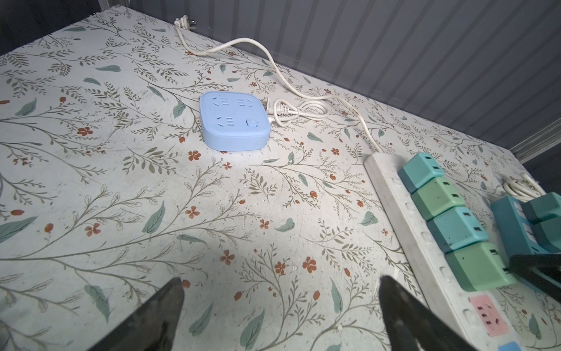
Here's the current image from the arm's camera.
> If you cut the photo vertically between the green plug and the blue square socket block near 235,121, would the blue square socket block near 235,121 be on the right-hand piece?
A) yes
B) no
B)
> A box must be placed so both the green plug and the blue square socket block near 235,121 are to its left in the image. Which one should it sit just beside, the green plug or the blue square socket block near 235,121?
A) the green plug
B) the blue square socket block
A)
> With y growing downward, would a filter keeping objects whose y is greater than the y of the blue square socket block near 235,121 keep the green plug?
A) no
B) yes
B)
